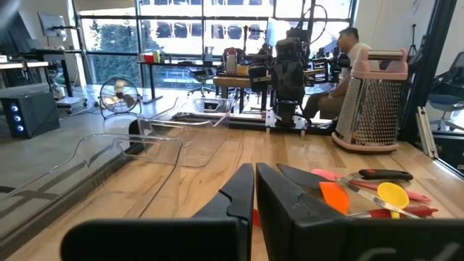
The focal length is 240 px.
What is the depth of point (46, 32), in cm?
395.9
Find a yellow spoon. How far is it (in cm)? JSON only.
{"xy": [392, 193], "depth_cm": 38.3}
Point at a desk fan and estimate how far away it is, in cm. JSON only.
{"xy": [119, 98], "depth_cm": 398.4}
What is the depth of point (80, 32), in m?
4.361
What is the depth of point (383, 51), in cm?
57.1
